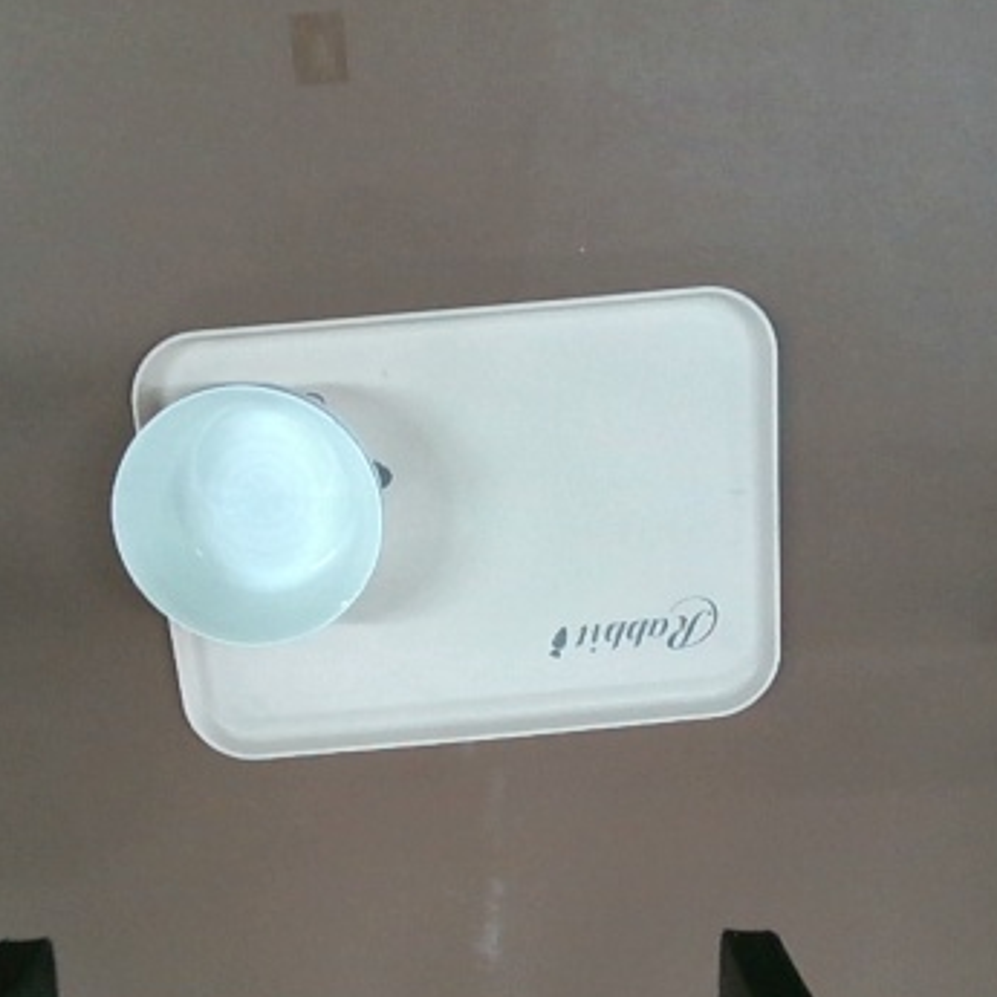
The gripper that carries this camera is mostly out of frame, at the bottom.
Does the white bowl located at (x=247, y=489) lie closer than 80 centimeters to the tips of the claw?

yes

